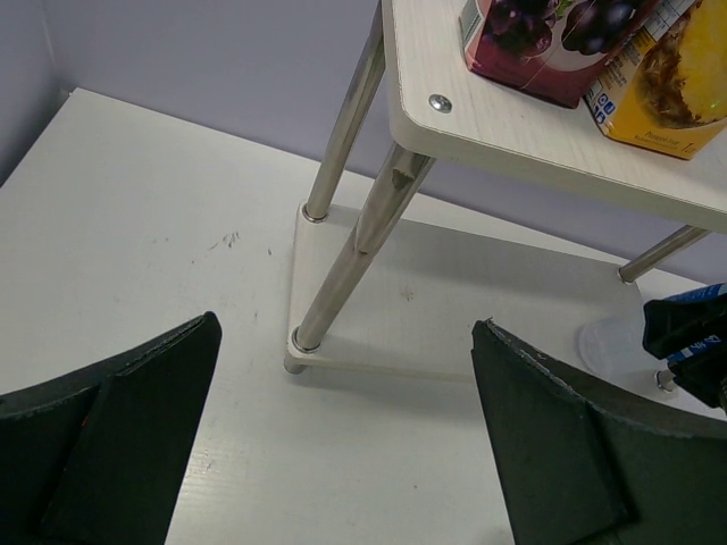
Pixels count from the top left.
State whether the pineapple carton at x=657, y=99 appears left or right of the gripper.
right

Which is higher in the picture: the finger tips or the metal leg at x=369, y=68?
The metal leg at x=369, y=68

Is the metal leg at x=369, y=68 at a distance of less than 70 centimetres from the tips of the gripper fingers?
Yes

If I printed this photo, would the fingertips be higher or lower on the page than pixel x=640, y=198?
Lower

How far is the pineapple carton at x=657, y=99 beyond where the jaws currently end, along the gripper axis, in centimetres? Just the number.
13.4

